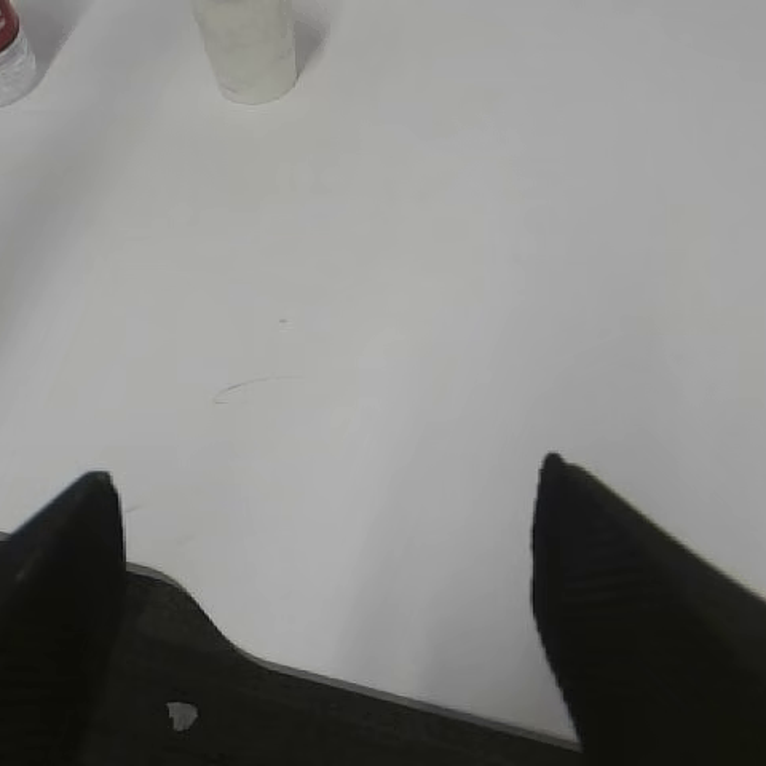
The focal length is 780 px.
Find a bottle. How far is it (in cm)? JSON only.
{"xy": [246, 32], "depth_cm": 46.6}
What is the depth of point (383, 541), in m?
0.348
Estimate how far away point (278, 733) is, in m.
1.072
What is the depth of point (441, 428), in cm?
37.6
